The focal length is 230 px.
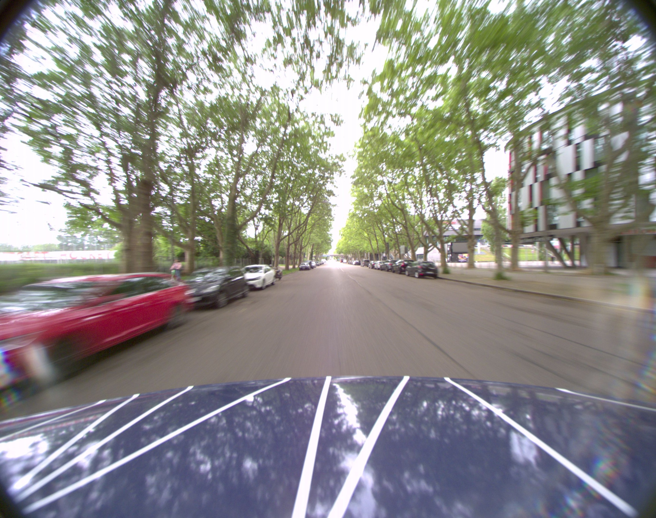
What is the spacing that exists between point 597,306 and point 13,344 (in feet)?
47.8

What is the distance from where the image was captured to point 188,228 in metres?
23.1

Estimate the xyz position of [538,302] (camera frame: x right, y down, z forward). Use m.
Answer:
(8.86, 1.72, 9.76)

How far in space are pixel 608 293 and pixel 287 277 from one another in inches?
848

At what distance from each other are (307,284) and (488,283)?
12208mm

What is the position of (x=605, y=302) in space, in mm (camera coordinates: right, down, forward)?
(10455, 1530, 8729)

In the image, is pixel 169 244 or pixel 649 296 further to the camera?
pixel 169 244

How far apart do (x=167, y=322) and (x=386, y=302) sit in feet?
23.7

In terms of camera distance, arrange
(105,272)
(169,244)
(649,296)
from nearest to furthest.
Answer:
(649,296)
(105,272)
(169,244)

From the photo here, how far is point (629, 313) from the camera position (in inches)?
286

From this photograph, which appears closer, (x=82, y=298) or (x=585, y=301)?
(x=82, y=298)

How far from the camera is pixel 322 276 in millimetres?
23621

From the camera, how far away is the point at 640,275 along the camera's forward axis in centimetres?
823

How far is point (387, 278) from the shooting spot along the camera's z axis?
70.3ft

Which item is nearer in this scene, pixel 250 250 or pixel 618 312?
pixel 618 312

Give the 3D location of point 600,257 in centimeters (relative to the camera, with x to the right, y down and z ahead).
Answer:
(1845, -30, 1567)

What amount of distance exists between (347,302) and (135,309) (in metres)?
6.80

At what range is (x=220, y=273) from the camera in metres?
9.04

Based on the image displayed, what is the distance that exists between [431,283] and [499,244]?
16.2 feet

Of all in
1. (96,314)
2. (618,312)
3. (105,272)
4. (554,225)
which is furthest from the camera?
(554,225)

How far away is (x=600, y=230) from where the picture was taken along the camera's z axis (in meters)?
15.7

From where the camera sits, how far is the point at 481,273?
23.9 m

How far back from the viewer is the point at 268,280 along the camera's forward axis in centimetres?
1423
